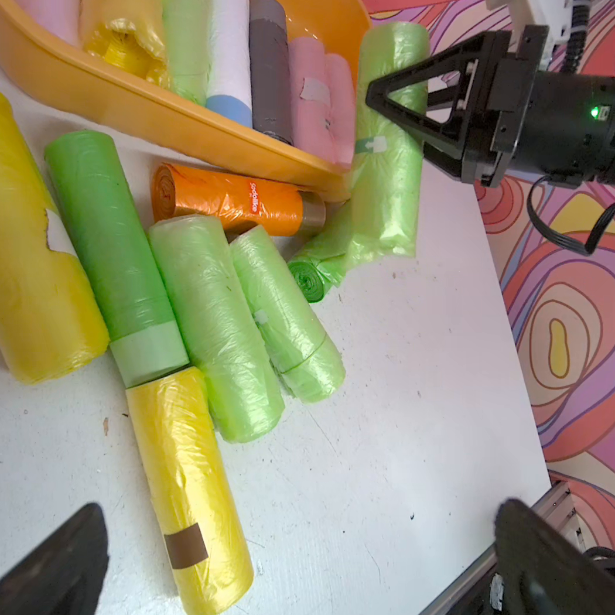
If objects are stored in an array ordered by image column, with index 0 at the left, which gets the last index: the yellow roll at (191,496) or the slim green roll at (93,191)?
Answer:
the yellow roll
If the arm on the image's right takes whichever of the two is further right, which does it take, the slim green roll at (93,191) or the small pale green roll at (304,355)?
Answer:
the small pale green roll
